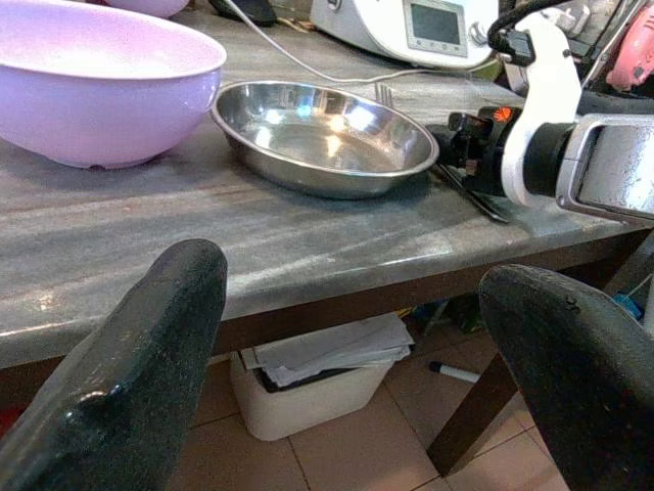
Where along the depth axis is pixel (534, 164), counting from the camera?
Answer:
25.3 cm
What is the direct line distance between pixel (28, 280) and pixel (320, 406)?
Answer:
75.9 cm
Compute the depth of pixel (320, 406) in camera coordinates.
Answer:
84.4 cm
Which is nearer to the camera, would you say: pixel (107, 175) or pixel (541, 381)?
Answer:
pixel (541, 381)
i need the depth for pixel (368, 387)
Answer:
87.6 cm
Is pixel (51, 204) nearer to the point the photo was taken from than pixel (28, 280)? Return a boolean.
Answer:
false
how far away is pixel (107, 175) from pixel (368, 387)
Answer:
76.2 cm
